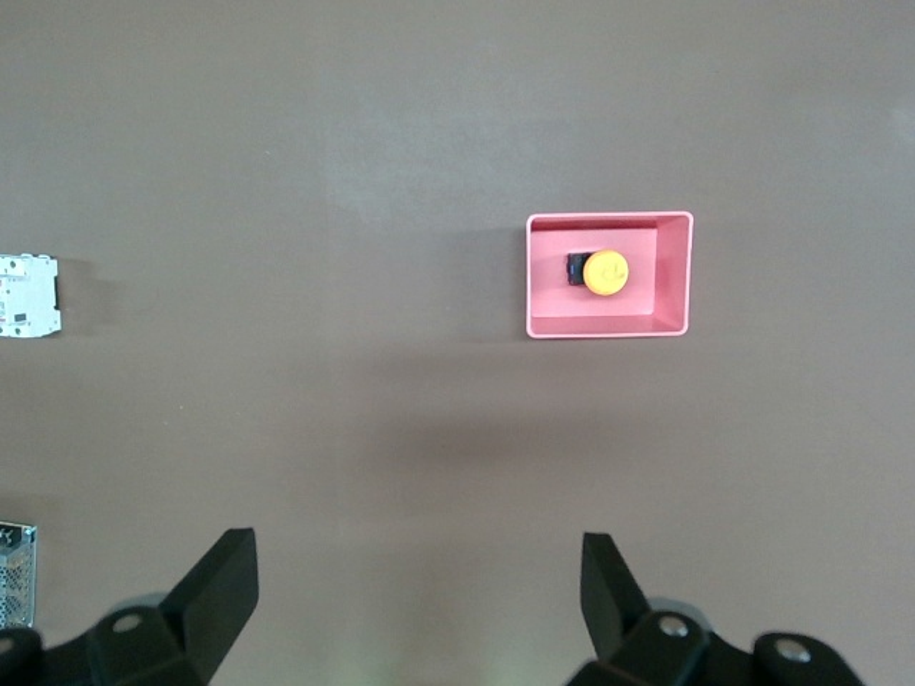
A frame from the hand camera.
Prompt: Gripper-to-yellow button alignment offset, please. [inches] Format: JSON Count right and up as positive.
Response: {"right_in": 5.4, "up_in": 3.5}

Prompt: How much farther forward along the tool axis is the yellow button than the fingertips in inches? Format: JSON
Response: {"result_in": 12.6}

